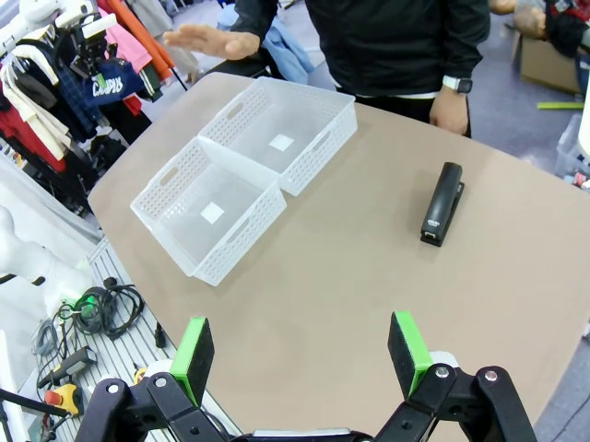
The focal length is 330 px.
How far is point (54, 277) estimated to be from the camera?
2.552 feet

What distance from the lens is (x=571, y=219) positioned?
0.383 metres

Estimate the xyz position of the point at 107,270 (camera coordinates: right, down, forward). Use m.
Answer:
(-0.581, 0.130, 0.917)

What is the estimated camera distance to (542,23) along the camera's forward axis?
4.007 ft

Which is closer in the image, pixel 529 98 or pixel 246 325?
pixel 246 325

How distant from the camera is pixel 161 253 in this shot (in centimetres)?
65.7

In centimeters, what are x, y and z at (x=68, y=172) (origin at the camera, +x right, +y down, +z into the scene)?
(-177.7, -43.4, 217.7)

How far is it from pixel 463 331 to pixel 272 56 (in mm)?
2031

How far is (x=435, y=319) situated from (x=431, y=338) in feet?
0.083

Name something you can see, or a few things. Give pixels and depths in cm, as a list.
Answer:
- stapler [442, 203]: 43.5 cm

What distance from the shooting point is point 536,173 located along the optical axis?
44.2cm

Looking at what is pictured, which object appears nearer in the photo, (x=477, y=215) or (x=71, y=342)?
(x=477, y=215)

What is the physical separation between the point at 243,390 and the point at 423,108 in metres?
0.698

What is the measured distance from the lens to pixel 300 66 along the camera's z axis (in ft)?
6.926

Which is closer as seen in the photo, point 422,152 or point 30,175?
point 422,152

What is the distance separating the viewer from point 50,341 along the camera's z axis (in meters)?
0.838

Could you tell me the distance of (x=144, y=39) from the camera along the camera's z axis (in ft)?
5.387

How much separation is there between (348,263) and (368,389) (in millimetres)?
187
